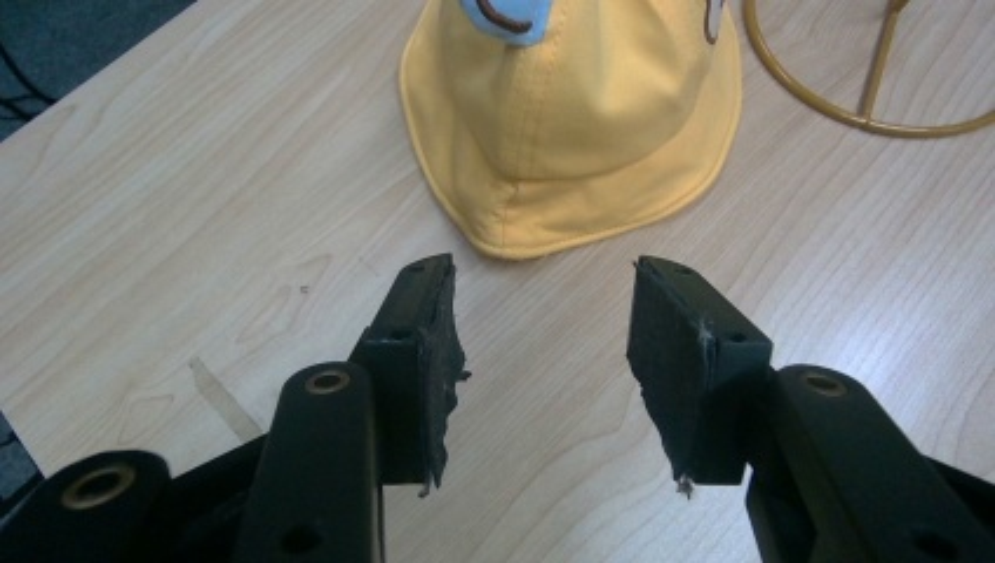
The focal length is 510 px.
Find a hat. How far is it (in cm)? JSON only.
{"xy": [576, 130], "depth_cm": 19.9}
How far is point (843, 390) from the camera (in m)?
0.069
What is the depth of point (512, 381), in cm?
23.8
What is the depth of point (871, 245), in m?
0.249
